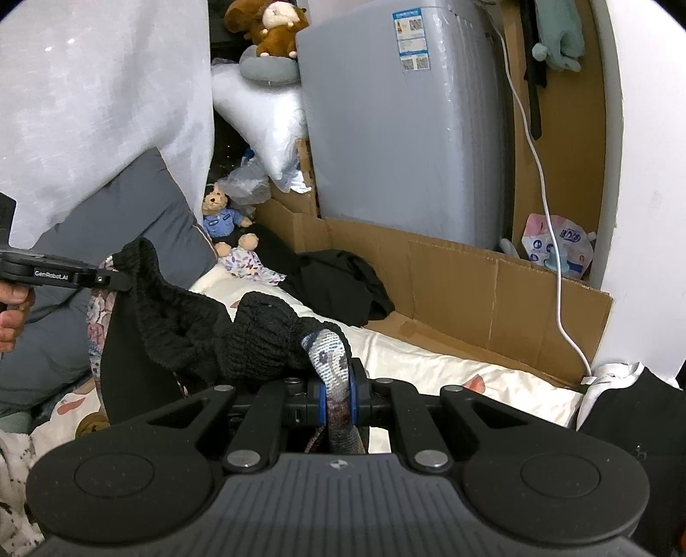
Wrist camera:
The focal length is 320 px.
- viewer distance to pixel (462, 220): 0.659 meters
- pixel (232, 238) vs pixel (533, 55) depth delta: 0.578 meters
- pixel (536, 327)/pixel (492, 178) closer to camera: pixel (536, 327)
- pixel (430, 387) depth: 0.567 meters
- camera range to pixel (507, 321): 0.571 meters
